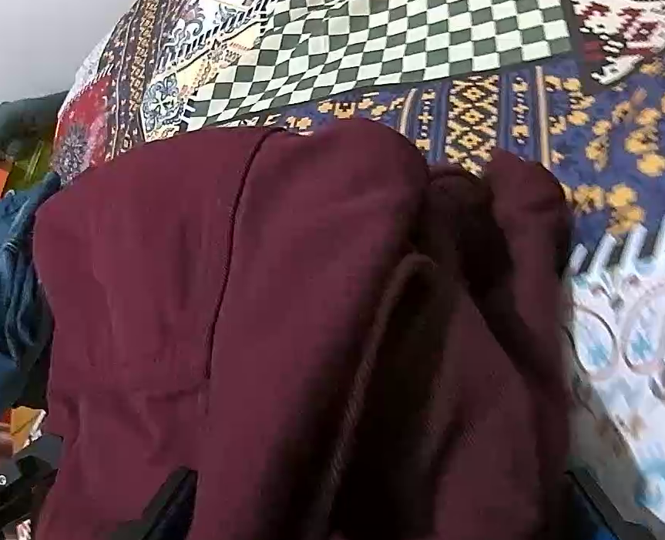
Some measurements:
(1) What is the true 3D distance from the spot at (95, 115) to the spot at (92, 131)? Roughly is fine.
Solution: about 2 centimeters
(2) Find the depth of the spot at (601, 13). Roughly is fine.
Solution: about 20 centimeters
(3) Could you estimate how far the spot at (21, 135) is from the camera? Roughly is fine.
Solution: about 138 centimeters
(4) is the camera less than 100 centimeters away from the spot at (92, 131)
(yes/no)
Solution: yes
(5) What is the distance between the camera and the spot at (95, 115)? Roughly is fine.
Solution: about 55 centimeters
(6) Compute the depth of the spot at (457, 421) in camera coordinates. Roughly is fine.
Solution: about 9 centimeters
